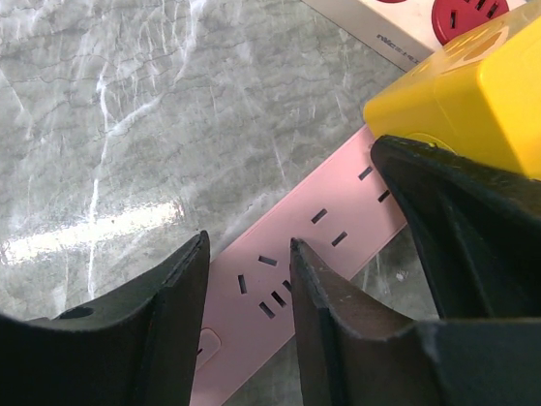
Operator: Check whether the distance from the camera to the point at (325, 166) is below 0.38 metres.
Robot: Yep
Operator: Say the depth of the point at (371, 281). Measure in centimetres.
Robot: Estimated at 18.8 centimetres.
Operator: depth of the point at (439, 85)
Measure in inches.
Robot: Roughly 4.2 inches from the viewpoint.
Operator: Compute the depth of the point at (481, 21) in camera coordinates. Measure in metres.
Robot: About 0.172 metres.
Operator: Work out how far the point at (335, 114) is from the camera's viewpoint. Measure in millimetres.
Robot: 193 millimetres or so.
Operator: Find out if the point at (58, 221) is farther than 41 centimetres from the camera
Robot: Nope
